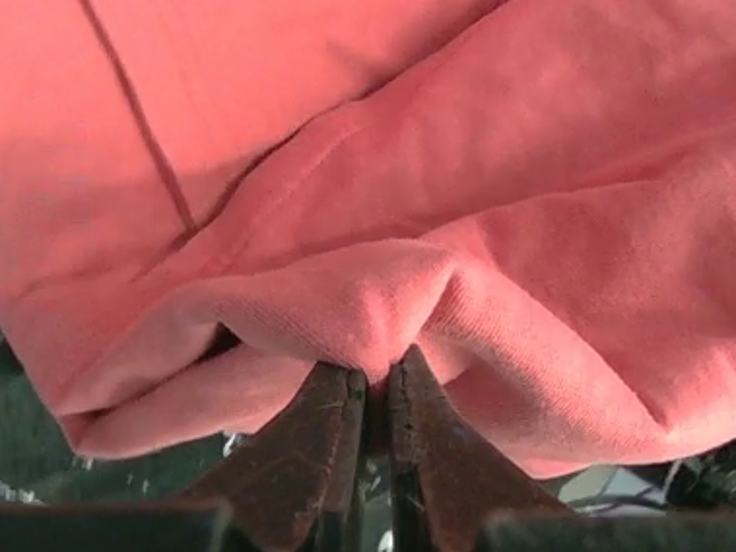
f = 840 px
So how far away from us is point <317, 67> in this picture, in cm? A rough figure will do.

27

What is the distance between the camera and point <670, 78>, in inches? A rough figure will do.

9

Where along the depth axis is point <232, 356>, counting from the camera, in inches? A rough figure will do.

7

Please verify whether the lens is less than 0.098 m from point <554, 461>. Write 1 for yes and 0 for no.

0

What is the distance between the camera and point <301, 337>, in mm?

132

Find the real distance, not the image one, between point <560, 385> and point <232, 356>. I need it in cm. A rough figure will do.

7

